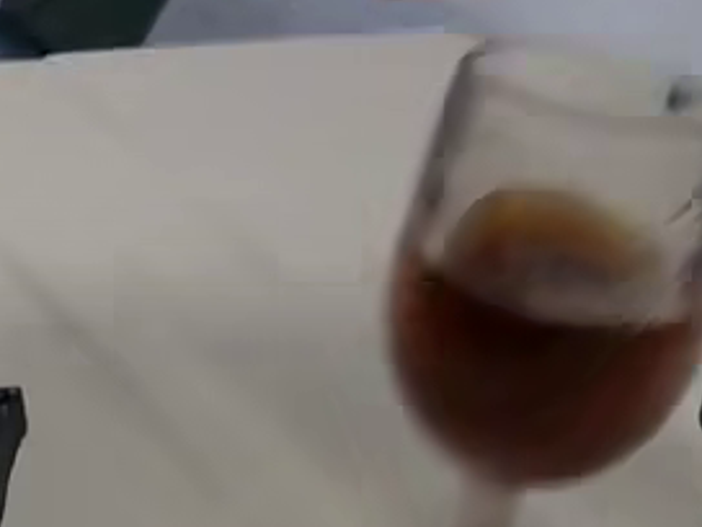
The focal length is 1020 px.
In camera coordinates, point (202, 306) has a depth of 46.3 cm.
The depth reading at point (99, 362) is 41.4 cm.
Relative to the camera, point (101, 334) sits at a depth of 43.2 cm.
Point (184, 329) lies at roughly 44.4 cm from the camera.
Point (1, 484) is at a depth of 9.2 cm.
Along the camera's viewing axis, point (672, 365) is 23.3 cm out.
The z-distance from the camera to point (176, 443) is 37.5 cm.
